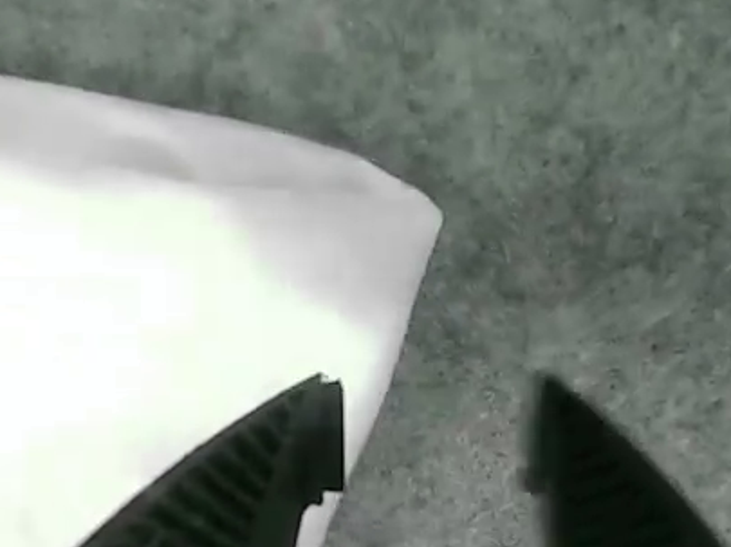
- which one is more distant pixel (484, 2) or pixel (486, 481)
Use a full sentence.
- Looking at pixel (484, 2) and pixel (486, 481), the one further back is pixel (486, 481).
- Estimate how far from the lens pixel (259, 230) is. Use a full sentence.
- From the look of it, pixel (259, 230) is 13.0 cm from the camera.
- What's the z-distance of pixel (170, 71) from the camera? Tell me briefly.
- Pixel (170, 71) has a depth from the camera of 12.9 cm.
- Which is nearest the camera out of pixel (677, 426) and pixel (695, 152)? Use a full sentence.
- From the camera's viewpoint, the closer of pixel (677, 426) and pixel (695, 152) is pixel (695, 152).
